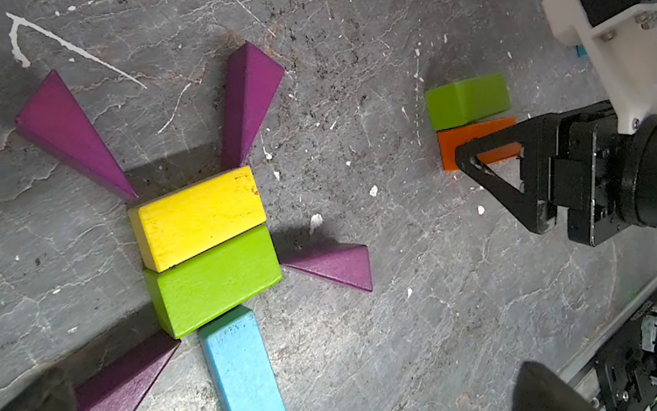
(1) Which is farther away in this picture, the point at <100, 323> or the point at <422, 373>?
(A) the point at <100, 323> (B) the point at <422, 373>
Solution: B
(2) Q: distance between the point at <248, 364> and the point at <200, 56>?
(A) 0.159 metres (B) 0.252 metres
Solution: A
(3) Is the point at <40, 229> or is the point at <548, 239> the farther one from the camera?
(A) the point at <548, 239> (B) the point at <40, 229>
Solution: A
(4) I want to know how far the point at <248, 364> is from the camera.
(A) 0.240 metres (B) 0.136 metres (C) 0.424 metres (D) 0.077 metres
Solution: A
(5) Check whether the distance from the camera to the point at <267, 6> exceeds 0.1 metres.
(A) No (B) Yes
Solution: B
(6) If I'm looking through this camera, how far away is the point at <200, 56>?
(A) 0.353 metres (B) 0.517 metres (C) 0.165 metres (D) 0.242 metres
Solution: D
